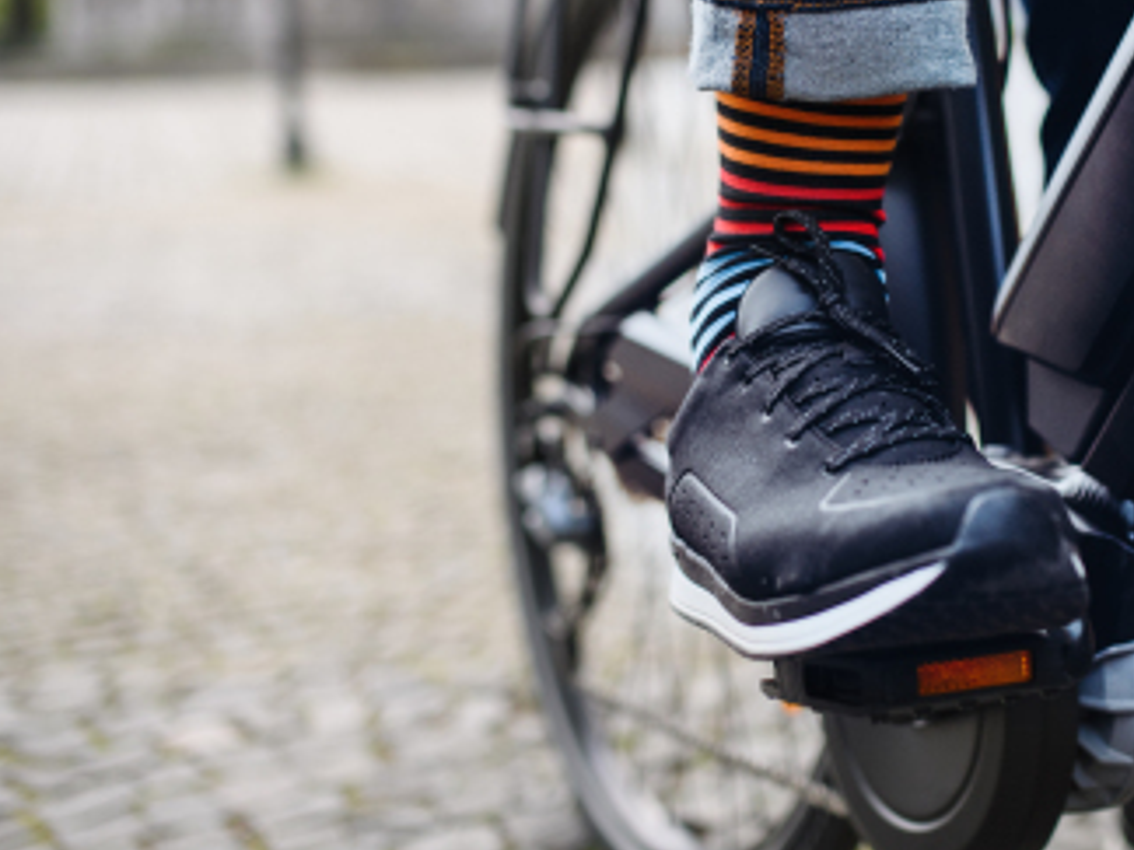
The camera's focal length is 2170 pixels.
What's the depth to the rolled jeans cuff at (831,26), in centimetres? 120 centimetres
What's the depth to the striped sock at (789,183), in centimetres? 128 centimetres
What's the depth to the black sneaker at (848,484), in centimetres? 116 centimetres
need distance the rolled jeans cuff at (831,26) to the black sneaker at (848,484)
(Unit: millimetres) 253 millimetres
